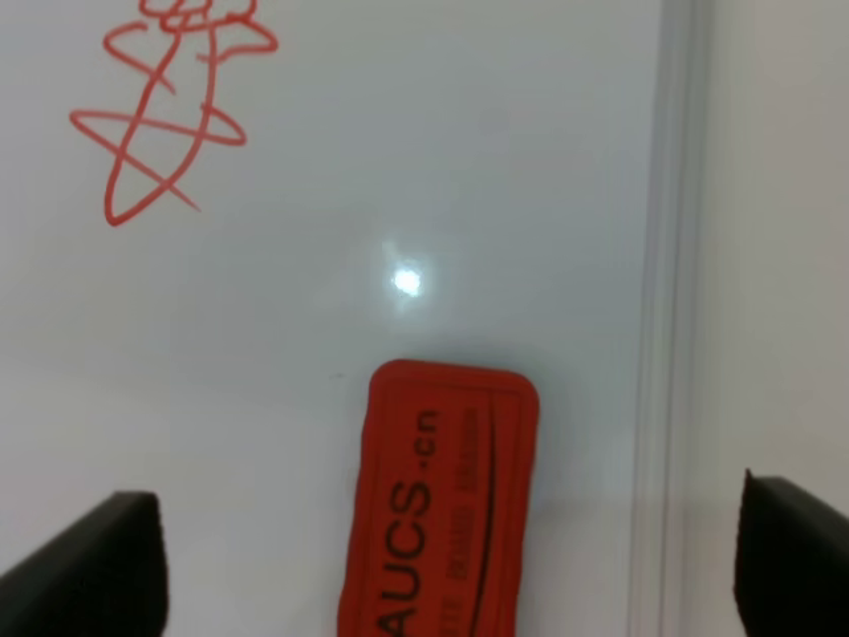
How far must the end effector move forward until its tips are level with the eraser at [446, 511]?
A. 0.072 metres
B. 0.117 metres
B
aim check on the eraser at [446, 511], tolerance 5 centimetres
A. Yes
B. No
B
